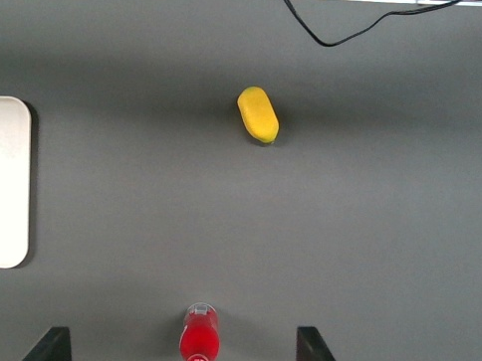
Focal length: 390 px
In which direction and by how much should the end effector translate sideways to align with the bottle located at column 199, row 343, in mm?
right 3 mm
In the tool frame, what's the up-or-down component of the offset to the bottle located at column 199, row 343 from the tool axis, in mm?
down 159 mm
Along the approach direction, how far is the bottle located at column 199, row 343 past the fingertips, in mm?
296 mm
